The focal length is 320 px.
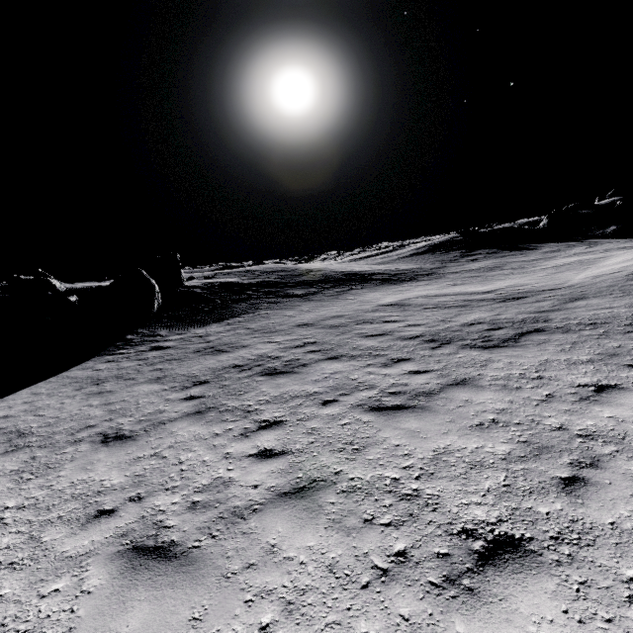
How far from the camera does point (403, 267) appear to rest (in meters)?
30.2

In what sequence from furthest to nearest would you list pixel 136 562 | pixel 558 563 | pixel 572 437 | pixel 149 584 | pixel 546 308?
pixel 546 308, pixel 572 437, pixel 136 562, pixel 149 584, pixel 558 563

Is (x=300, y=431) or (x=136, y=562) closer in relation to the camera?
(x=136, y=562)

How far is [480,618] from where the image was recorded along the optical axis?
2.34 meters

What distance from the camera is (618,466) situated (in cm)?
360

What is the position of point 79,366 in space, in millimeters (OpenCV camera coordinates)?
(-10361, 2185, 13844)

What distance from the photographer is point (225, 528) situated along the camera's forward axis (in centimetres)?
366

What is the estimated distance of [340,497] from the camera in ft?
12.7

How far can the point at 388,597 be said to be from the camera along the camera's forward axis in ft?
8.54

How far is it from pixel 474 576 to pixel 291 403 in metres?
4.74

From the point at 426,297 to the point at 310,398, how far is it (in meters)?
12.0

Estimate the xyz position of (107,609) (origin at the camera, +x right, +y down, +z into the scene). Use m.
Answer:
(-1.92, 2.69, 2.91)

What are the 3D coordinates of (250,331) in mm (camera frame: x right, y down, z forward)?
(-3153, 735, 15172)

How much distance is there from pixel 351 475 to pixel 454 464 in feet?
4.39

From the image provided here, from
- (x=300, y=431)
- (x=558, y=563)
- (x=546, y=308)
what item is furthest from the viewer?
(x=546, y=308)

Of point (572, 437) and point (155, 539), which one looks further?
point (572, 437)

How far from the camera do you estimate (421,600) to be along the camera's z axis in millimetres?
2535

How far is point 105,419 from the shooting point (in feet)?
25.6

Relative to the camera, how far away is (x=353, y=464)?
4.45 m

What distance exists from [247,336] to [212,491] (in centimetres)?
1022

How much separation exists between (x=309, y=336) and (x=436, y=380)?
661cm

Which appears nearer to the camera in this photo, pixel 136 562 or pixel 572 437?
pixel 136 562

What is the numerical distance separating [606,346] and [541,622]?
7.01 metres
